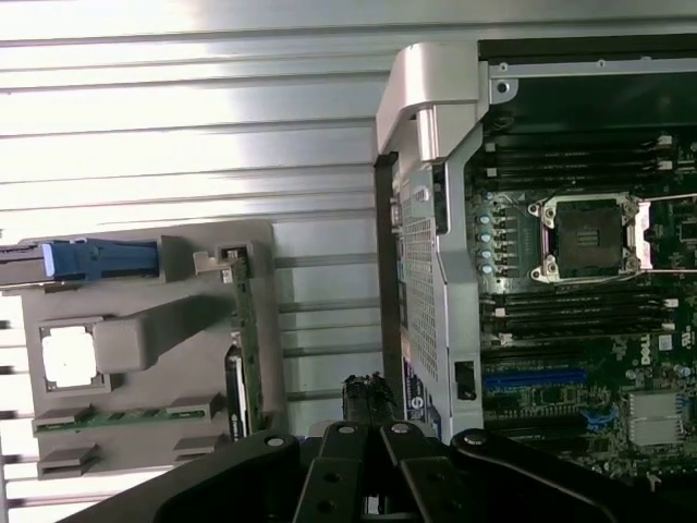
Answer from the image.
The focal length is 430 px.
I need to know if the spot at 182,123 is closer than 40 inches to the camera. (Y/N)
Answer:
Y.
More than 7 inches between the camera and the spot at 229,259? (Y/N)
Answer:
Y.
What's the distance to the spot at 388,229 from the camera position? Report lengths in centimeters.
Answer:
36.1 centimeters.
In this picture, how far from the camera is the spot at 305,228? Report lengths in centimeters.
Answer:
37.8 centimeters.
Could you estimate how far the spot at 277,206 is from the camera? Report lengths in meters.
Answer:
0.376 meters.
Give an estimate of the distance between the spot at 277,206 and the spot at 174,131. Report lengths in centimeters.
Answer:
11.0 centimeters.
